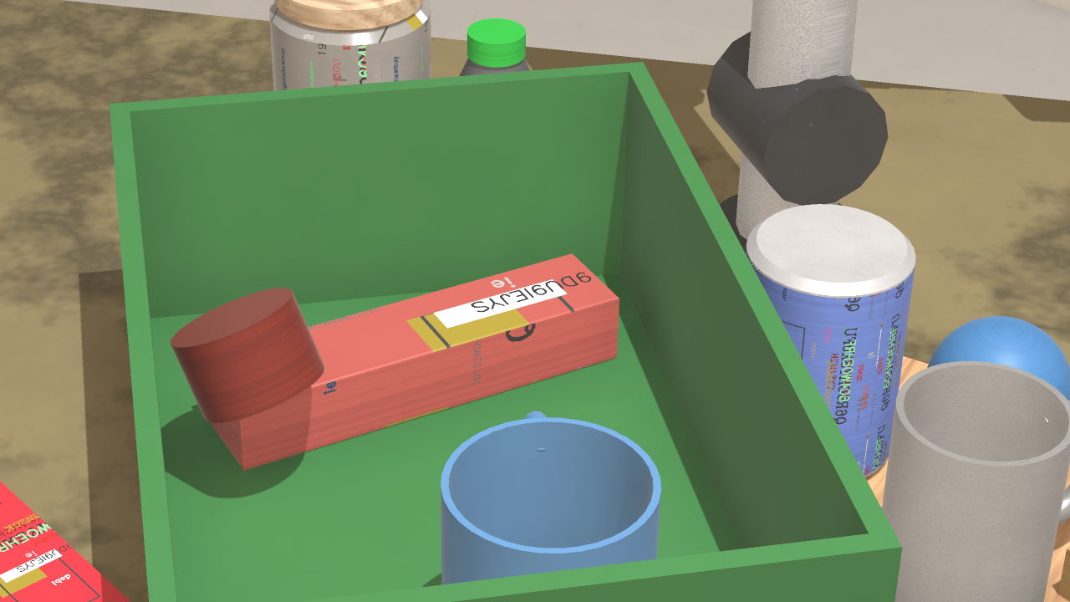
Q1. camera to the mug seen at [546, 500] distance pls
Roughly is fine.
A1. It's 0.88 metres away.

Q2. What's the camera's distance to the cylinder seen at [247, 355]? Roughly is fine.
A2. About 0.91 metres.

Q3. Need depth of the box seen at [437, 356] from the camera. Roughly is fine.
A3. I'd estimate 1.00 metres.

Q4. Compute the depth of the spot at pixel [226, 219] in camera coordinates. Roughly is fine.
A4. Depth: 1.06 metres.

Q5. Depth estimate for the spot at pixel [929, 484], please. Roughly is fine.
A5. I'd say 0.86 metres.

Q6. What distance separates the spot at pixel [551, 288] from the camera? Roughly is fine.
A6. Its depth is about 1.04 metres.

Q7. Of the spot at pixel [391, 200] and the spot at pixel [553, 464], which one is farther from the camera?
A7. That's the spot at pixel [391, 200].

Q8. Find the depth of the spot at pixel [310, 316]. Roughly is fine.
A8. It's about 1.09 metres away.

